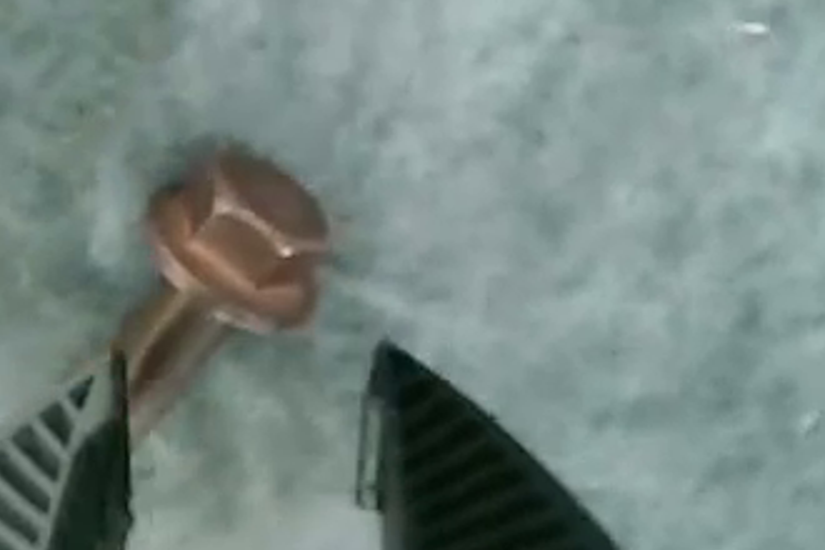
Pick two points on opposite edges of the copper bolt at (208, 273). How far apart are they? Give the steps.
Physical span ≈ 3.0 cm
Edges: (119, 335), (314, 200)
Span in the image = √((314 - 119)² + (335 - 200)²) = 237 px
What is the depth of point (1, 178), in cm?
13.4
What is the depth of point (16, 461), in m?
0.11
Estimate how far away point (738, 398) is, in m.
0.15
